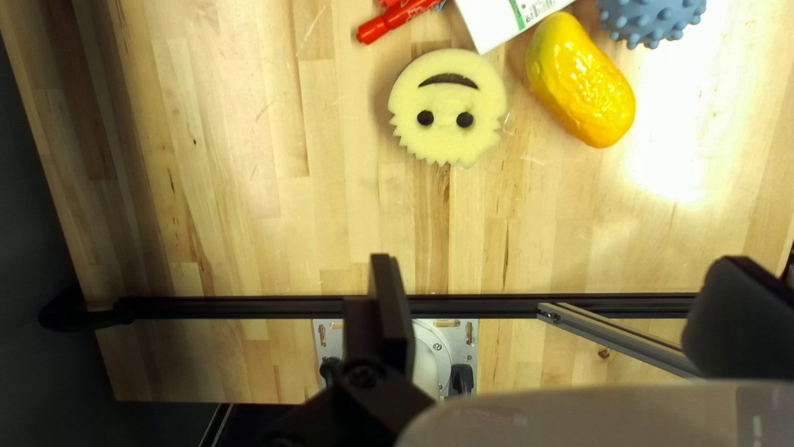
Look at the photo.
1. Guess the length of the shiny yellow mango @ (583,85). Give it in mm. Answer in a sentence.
The estimated length of the shiny yellow mango @ (583,85) is 114 mm.
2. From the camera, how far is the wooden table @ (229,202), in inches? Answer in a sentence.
In this image, the depth of the wooden table @ (229,202) is roughly 23 in.
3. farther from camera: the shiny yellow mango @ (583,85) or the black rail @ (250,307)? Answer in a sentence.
Of the shiny yellow mango @ (583,85) and the black rail @ (250,307), the one sitting further away is the black rail.
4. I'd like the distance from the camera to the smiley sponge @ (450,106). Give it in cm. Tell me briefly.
The smiley sponge @ (450,106) is at a depth of 47 cm.
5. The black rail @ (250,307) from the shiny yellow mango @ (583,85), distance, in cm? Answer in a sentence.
The straight-line distance between the black rail @ (250,307) and the shiny yellow mango @ (583,85) is 40 cm.
